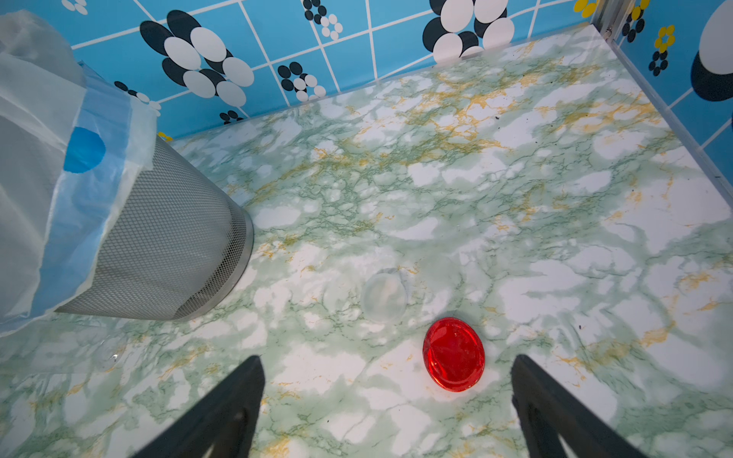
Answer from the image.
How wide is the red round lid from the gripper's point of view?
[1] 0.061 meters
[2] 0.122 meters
1

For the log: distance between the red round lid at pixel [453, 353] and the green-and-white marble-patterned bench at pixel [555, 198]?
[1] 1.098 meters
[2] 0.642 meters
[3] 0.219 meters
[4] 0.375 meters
3

